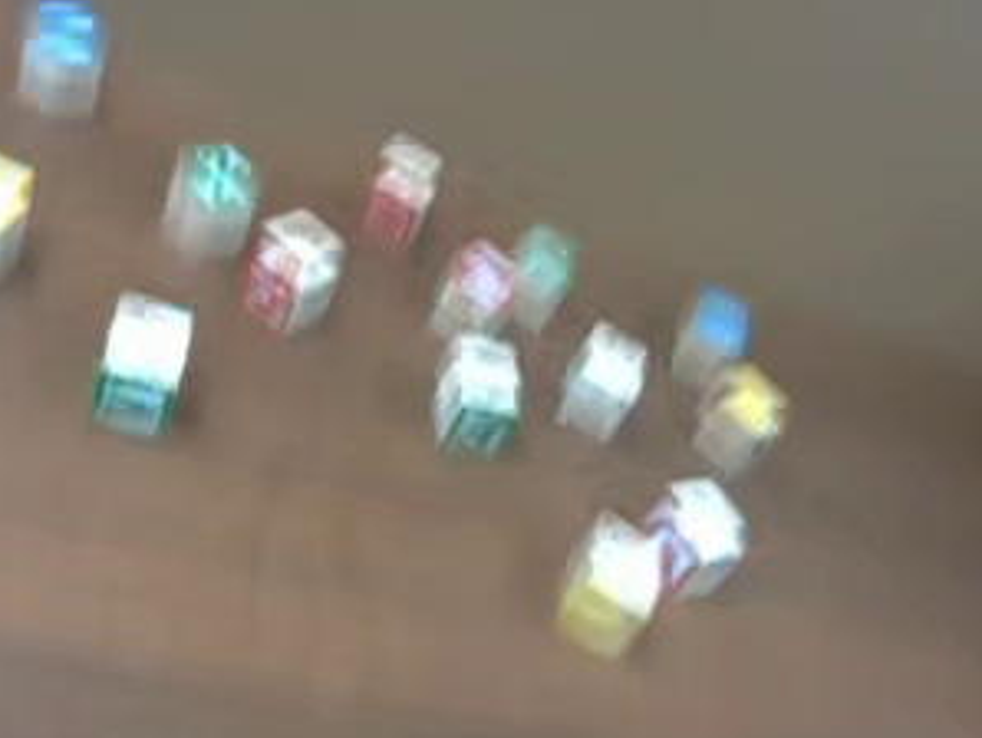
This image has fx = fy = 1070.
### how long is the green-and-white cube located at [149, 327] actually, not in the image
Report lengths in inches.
The longest side of the green-and-white cube located at [149, 327] is approximately 2.1 in.

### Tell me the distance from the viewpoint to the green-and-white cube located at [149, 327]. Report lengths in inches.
The z-distance from the camera to the green-and-white cube located at [149, 327] is 16.6 in.

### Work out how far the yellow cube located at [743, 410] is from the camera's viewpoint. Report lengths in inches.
The camera is separated from the yellow cube located at [743, 410] by 22.5 in.

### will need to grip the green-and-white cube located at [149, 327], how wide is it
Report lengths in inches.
The real width of the green-and-white cube located at [149, 327] is roughly 1.2 in.

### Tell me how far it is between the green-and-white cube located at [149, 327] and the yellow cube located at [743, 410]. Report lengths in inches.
Straight-line distance, the green-and-white cube located at [149, 327] to the yellow cube located at [743, 410]: 12.3 in.

